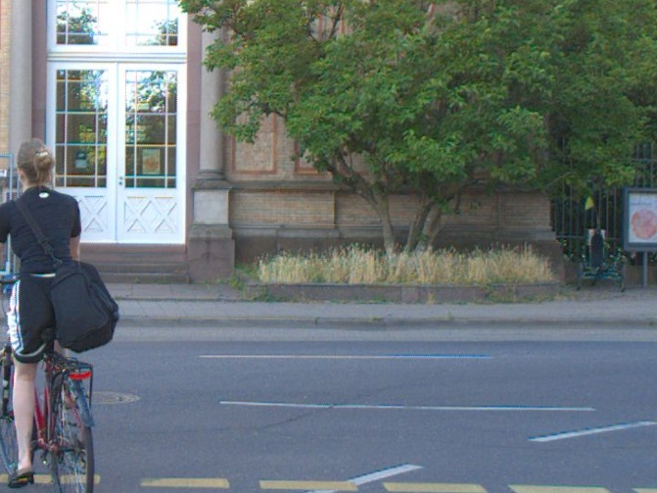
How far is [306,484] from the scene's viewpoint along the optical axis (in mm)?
8778

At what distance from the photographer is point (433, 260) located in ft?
85.9

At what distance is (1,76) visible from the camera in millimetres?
29045

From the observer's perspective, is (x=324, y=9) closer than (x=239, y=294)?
No

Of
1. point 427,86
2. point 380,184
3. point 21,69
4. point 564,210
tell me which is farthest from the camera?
point 564,210

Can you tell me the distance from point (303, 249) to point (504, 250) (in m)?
4.26

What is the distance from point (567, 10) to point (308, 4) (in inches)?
163

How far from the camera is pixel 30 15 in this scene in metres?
28.7

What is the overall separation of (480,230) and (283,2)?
6.78 meters

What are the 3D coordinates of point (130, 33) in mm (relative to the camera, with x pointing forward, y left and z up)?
(29670, 3731, 3842)

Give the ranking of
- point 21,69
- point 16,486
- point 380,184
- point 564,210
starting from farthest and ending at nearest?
point 564,210, point 21,69, point 380,184, point 16,486

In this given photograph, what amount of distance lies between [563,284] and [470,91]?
20.5 feet

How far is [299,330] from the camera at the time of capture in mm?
21067

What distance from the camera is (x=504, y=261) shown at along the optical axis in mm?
26911

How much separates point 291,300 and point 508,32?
5238mm

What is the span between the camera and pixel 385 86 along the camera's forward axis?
24797 millimetres

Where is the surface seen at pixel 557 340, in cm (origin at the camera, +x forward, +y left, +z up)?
(1954, -274, -107)

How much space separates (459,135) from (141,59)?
729cm

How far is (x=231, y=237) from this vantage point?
2904 cm

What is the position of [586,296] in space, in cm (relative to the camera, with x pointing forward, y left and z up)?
(2729, -431, -79)

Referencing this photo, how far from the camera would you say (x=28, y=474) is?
8571mm

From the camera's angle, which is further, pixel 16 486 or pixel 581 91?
pixel 581 91

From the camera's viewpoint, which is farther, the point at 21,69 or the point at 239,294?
the point at 21,69
